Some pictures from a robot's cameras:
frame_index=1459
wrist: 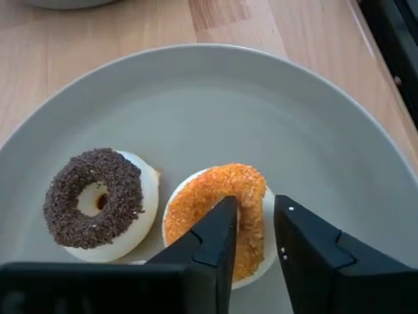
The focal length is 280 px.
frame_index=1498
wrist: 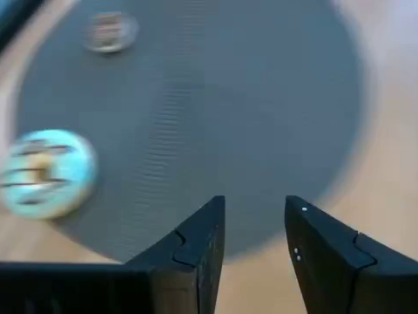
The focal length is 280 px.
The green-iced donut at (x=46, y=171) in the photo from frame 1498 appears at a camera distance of 24.3 centimeters.
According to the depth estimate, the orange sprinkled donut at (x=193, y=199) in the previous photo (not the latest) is 10.4 centimeters from the camera.
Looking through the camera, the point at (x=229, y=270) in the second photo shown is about 22.5 centimeters away.
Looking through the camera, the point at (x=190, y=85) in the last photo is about 29.1 centimeters away.
